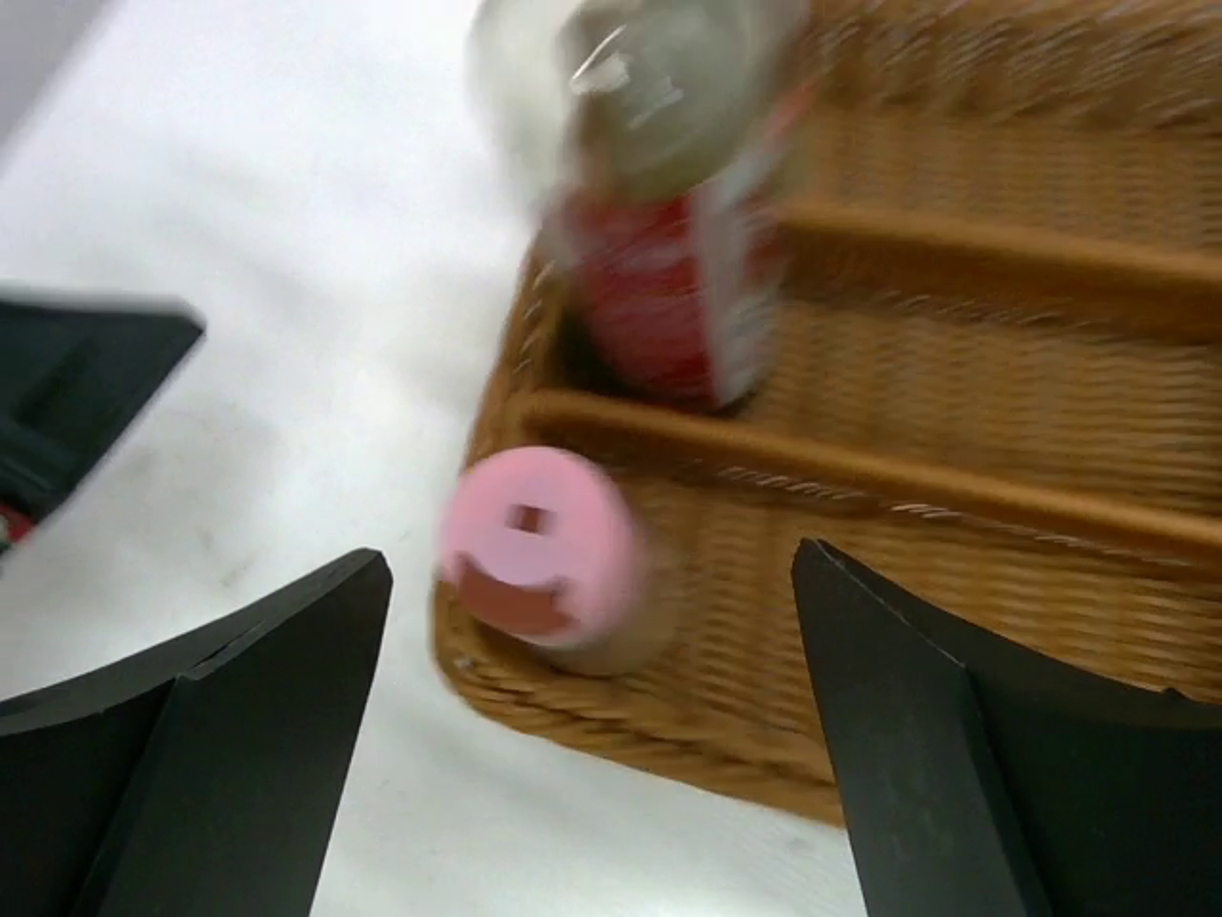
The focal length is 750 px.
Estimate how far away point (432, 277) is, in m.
0.34
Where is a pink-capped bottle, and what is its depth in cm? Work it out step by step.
Pixel: (548, 562)
Edges: (487, 624), (627, 509)
Apparent span = √((627 − 487)² + (624 − 509)²) = 181 px
Actual span ≈ 4.4 cm
Distance from the camera = focal length × actual span ÷ apparent span = 750 × 4.4 ÷ 181 = 18.2 cm
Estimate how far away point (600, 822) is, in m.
0.27
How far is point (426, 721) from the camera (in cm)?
29.2
